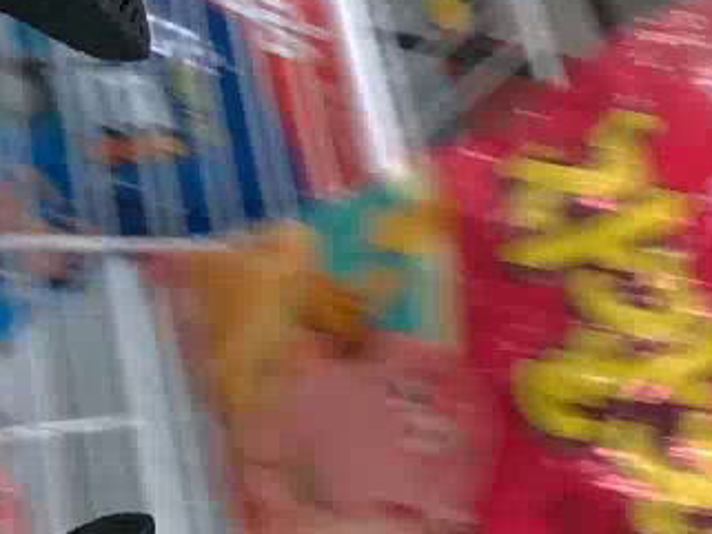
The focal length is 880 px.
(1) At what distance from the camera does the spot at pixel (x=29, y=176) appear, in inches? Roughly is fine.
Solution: 16 inches
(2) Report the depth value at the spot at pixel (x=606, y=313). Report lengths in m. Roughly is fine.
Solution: 0.22 meters
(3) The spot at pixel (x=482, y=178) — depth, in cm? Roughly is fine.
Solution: 25 centimeters
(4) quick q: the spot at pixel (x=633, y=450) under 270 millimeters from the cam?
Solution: yes
